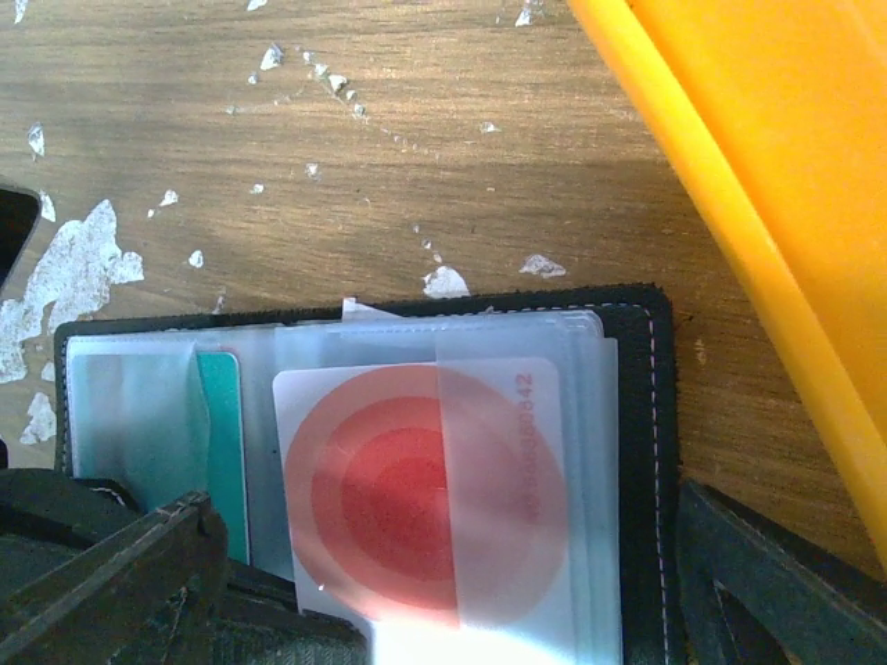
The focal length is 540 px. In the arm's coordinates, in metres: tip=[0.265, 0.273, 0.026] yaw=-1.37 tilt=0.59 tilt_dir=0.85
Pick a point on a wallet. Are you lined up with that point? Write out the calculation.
Wallet: at (146, 384)
Spot straight below the gripper: (452, 517)
Offset right in the picture ≈ -0.075 m
Offset up in the picture ≈ 0.022 m
Picture right, in the arm's axes = (cos(yaw), sin(yaw)) = (cos(-1.37), sin(-1.37)) = (0.199, -0.980)
Picture up, in the arm's axes = (-sin(yaw), cos(yaw)) = (0.980, 0.199)
Move = offset right × picture right + offset up × picture up = -0.075 × (0.199, -0.980) + 0.022 × (0.980, 0.199) = (0.007, 0.078) m
Goal = tip + move = (0.265, 0.273) + (0.007, 0.078) = (0.272, 0.351) m
Distance to move = √(0.007² + 0.078²) = 0.078 m
Lined up (within 0.02 m)? 0.078 ≥ 0.02, so no
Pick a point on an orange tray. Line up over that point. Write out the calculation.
Orange tray: at (758, 96)
Spot straight below the gripper: (452, 517)
Offset right in the picture ≈ 0.047 m
Offset up in the picture ≈ 0.059 m
Picture right, in the arm's axes = (cos(yaw), sin(yaw)) = (cos(-1.37), sin(-1.37)) = (0.199, -0.980)
Picture up, in the arm's axes = (-sin(yaw), cos(yaw)) = (0.980, 0.199)
Move = offset right × picture right + offset up × picture up = 0.047 × (0.199, -0.980) + 0.059 × (0.980, 0.199) = (0.067, -0.034) m
Goal = tip + move = (0.265, 0.273) + (0.067, -0.034) = (0.332, 0.239) m
Distance to move = √(0.067² + (-0.034)²) = 0.075 m
Lined up to begin with (within 0.02 m)? 0.075 ≥ 0.02, so no
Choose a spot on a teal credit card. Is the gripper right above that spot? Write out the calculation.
Teal credit card: at (219, 370)
Spot straight below the gripper: (452, 517)
Offset right in the picture ≈ -0.053 m
Offset up in the picture ≈ 0.026 m
Picture right, in the arm's axes = (cos(yaw), sin(yaw)) = (cos(-1.37), sin(-1.37)) = (0.199, -0.980)
Picture up, in the arm's axes = (-sin(yaw), cos(yaw)) = (0.980, 0.199)
Move = offset right × picture right + offset up × picture up = -0.053 × (0.199, -0.980) + 0.026 × (0.980, 0.199) = (0.015, 0.057) m
Goal = tip + move = (0.265, 0.273) + (0.015, 0.057) = (0.280, 0.330) m
Distance to move = √(0.015² + 0.057²) = 0.059 m
Lined up (within 0.02 m)? 0.059 ≥ 0.02, so no
